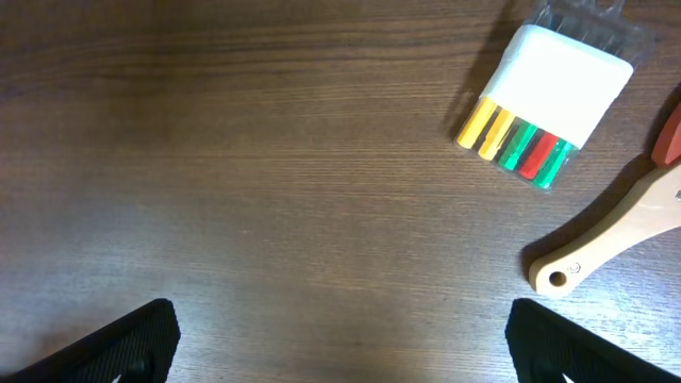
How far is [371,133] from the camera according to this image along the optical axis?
0.881 ft

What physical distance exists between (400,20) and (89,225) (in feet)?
1.121

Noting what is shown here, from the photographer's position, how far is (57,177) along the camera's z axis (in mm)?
339

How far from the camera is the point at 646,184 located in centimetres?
22.2

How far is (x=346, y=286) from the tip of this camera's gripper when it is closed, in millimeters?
196

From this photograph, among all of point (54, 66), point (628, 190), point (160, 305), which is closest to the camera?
point (160, 305)

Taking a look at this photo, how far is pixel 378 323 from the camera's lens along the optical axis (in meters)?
0.283

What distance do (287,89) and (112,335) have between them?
23.6cm

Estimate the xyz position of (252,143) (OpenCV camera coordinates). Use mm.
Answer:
(-71, -40, 291)

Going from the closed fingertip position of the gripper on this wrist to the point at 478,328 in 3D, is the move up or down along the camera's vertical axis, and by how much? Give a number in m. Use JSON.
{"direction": "down", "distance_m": 0.072}

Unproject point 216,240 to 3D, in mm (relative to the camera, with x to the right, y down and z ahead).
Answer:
(-108, 45, 308)

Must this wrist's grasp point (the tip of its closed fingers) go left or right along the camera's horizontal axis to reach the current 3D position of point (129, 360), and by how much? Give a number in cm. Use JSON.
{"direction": "left", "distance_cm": 4.6}

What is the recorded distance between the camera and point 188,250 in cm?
31.5

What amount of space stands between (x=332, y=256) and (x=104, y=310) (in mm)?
247

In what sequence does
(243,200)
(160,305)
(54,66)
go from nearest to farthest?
1. (160,305)
2. (243,200)
3. (54,66)

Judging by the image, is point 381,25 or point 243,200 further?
point 243,200

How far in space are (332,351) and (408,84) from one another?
0.228 meters

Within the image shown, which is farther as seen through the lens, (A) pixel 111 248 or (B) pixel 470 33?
(A) pixel 111 248

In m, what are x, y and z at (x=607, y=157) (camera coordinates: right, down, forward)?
(0.186, -0.022, 0.235)

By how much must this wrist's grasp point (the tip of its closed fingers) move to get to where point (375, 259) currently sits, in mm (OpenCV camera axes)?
(30, 20, 183)

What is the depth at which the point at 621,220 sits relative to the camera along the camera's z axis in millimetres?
223

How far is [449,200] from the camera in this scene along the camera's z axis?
0.856ft

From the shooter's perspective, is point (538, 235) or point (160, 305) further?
point (538, 235)

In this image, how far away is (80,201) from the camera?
337mm

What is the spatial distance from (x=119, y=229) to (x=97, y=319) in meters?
0.102

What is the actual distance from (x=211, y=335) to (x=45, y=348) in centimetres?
20.5

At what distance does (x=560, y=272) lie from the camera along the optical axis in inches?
9.57
